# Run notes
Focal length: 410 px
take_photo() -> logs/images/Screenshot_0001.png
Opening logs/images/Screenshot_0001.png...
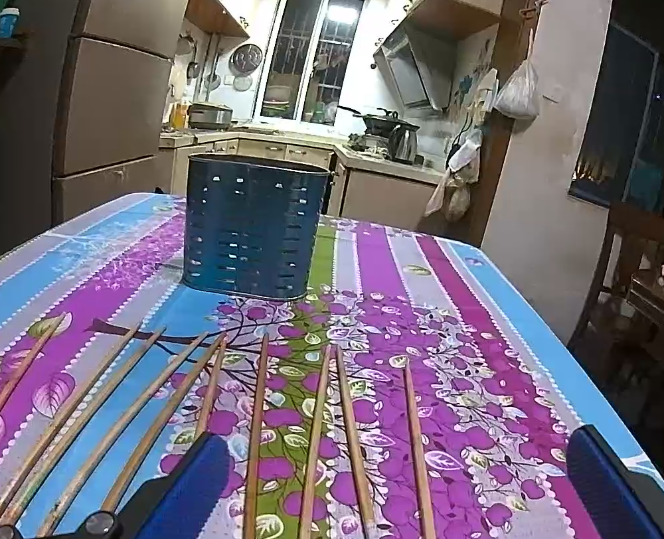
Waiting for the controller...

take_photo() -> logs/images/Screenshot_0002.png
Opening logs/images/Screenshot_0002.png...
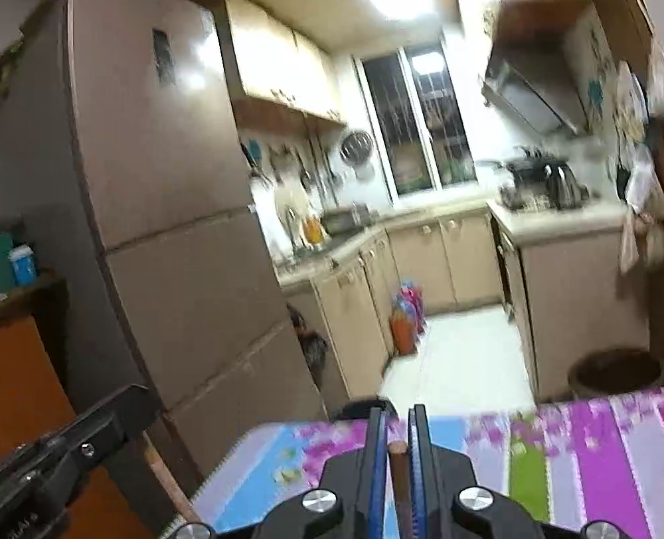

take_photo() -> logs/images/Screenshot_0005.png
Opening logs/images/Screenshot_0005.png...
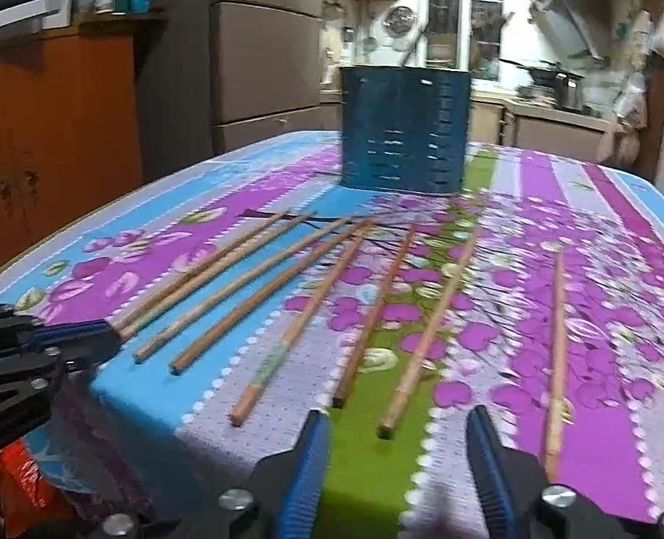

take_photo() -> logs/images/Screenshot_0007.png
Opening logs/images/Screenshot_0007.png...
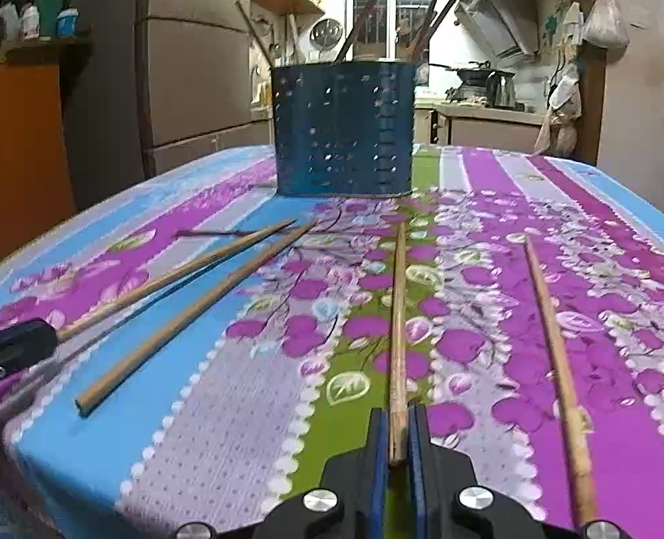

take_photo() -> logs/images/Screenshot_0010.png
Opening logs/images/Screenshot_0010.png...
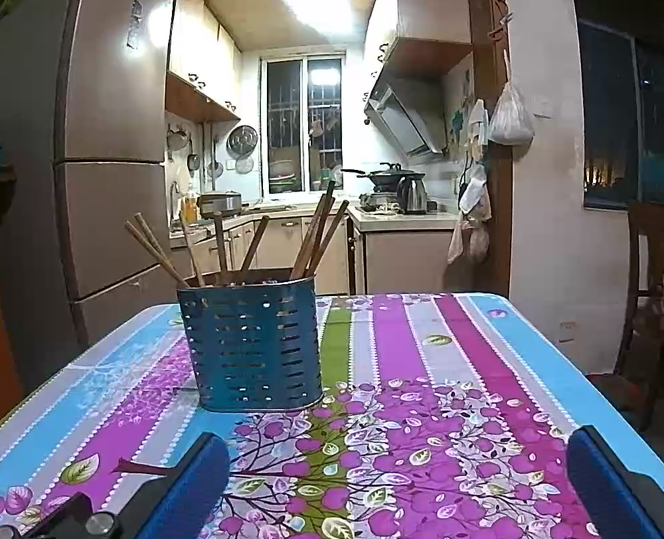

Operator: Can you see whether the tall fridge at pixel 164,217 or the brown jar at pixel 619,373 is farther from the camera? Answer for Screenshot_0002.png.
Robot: The brown jar.
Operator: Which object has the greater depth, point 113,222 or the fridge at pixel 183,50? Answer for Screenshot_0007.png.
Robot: The fridge at pixel 183,50.
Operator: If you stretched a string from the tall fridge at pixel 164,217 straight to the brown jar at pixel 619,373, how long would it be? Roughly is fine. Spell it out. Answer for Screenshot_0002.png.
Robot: One hundred fifty-six centimetres.
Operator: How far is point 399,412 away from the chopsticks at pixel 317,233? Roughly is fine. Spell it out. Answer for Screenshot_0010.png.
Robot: Twenty centimetres.
